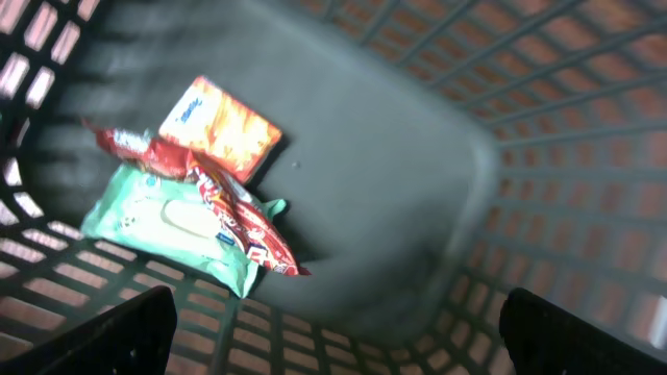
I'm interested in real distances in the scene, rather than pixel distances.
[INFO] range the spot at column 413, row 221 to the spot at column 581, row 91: 16.2 cm
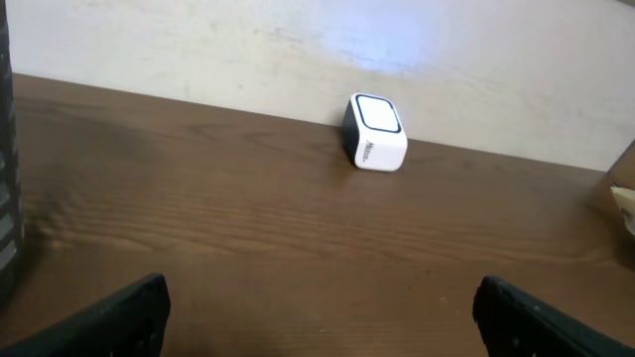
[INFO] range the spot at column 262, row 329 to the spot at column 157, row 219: 15.5 cm
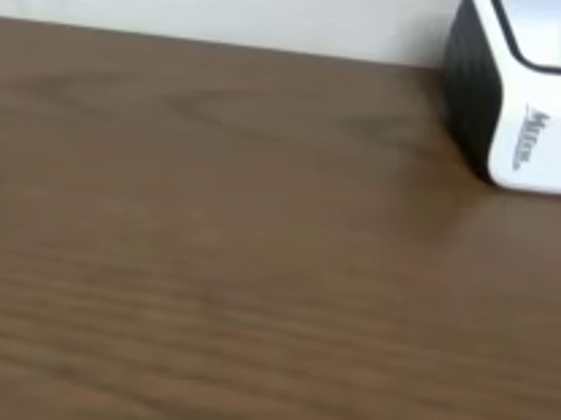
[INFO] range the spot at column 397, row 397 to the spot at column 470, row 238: 13.4 cm
